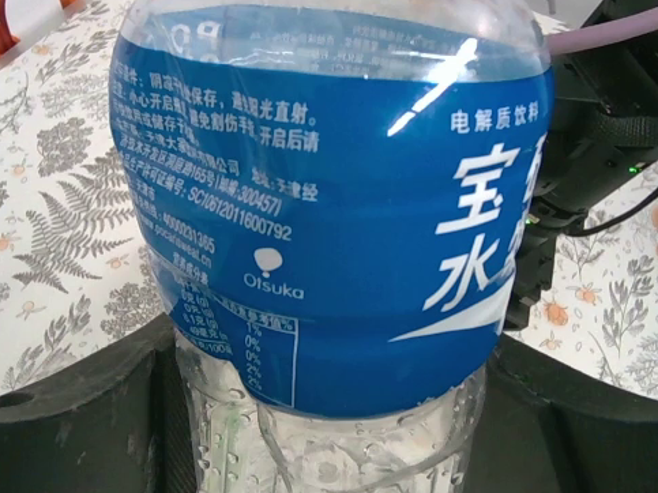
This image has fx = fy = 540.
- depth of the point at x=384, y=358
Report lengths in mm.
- 68 millimeters
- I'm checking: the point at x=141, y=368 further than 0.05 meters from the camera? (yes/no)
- Yes
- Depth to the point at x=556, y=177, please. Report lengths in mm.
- 245 millimeters
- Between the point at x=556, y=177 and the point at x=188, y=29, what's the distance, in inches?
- 8.7 inches
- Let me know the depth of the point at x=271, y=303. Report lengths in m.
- 0.065 meters
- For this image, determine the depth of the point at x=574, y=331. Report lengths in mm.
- 454 millimeters
